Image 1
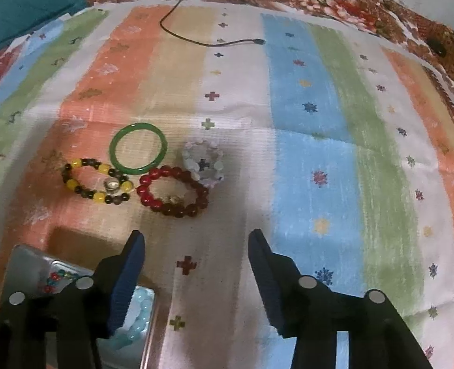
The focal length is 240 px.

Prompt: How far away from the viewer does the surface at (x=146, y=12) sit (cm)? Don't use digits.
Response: Forty-five centimetres.

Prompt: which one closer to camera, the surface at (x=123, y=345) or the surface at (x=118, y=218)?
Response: The surface at (x=123, y=345).

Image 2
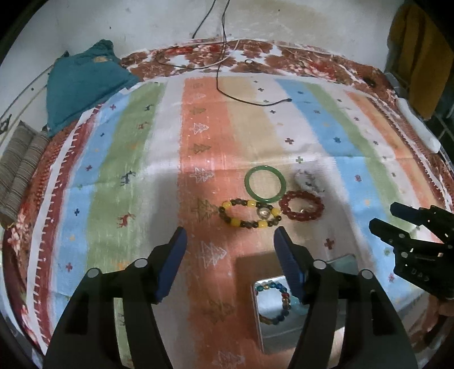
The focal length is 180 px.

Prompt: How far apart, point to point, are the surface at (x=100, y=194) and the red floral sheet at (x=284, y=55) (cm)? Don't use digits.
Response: Eighty-nine centimetres.

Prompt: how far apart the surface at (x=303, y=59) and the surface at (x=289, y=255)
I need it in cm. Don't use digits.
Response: Ninety-two centimetres.

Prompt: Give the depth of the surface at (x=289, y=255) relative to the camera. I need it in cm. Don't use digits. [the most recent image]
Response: Nine centimetres.

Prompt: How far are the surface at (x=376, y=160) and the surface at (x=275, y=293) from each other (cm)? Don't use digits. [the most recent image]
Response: Forty-three centimetres.

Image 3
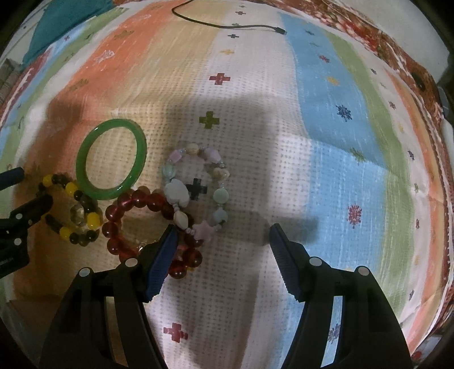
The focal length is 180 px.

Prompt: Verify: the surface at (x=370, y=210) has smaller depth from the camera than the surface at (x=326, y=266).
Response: No.

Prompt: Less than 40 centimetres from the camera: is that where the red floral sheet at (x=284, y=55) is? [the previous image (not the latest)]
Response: No.

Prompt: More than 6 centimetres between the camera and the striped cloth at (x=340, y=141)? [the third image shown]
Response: Yes.

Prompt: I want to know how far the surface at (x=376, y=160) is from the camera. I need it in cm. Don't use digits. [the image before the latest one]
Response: Thirty-five centimetres.

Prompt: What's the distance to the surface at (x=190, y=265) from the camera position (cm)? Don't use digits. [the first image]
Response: Twenty-two centimetres.

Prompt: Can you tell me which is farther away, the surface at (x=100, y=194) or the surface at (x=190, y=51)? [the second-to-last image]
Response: The surface at (x=190, y=51).

